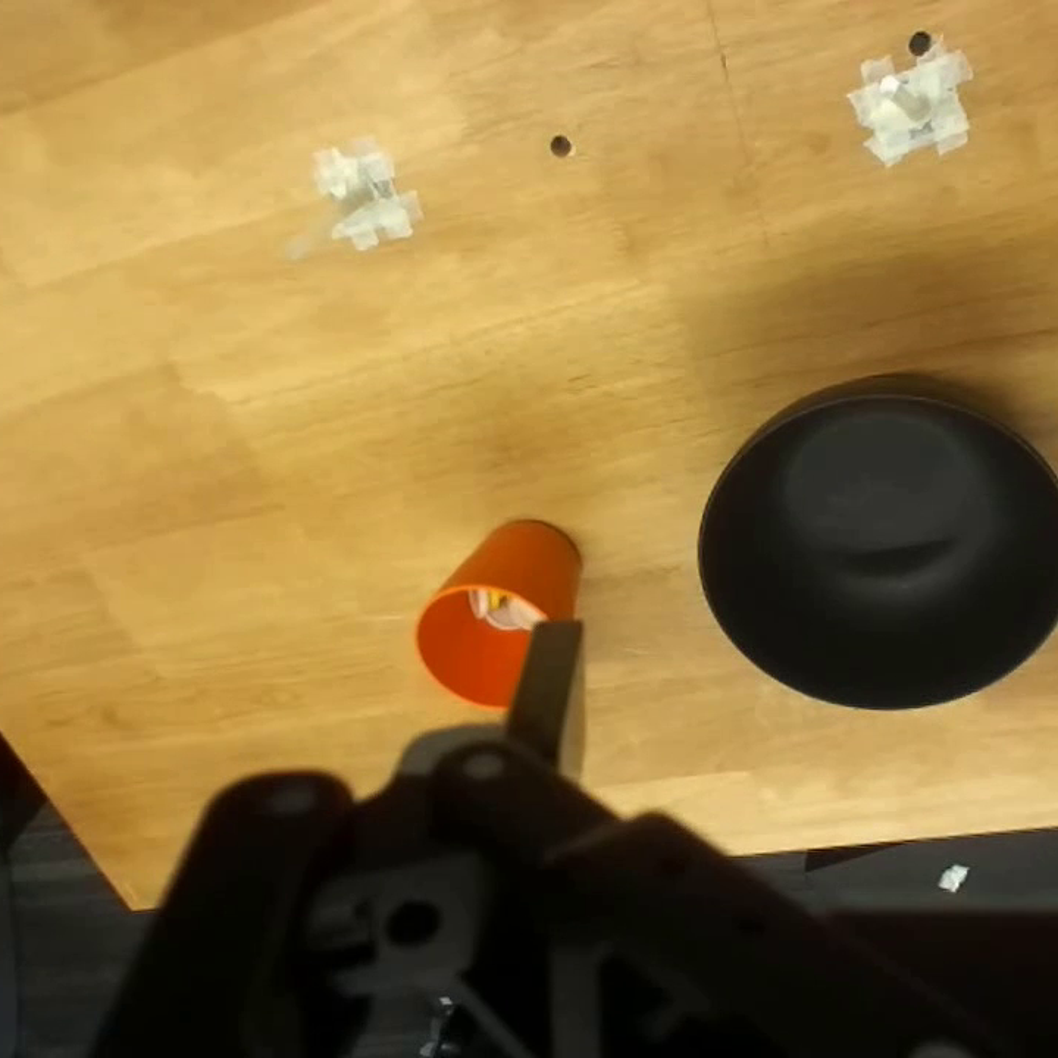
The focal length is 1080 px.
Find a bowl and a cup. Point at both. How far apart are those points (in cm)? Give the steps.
Bowl: pixel (889, 544), depth ~ 55.7 cm
Cup: pixel (476, 647), depth ~ 58.0 cm
Offset in the image plane ~ 22.4 cm
Depth offset = 58.0 - 55.7 = 2.3 cm
Distance = sqrt(offset in the image plane**2 + depth offset**2) = sqrt(22.4**2 + 2.3**2) = 22.5 cm
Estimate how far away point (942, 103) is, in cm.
45.3
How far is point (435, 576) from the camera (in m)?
0.621
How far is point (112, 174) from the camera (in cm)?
52.7
